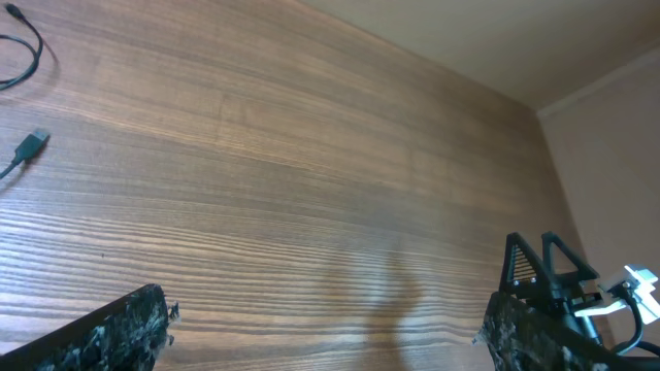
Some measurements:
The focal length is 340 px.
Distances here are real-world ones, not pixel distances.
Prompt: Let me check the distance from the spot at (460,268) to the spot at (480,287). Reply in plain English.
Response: About 0.055 m.

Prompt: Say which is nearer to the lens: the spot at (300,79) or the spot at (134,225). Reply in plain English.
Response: The spot at (134,225) is closer to the camera.

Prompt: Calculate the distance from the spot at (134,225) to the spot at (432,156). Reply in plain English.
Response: Roughly 0.556 m in a straight line.

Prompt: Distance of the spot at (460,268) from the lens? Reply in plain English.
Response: I'd estimate 0.626 m.

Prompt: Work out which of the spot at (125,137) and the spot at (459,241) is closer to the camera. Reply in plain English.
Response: The spot at (125,137) is the nearer one.

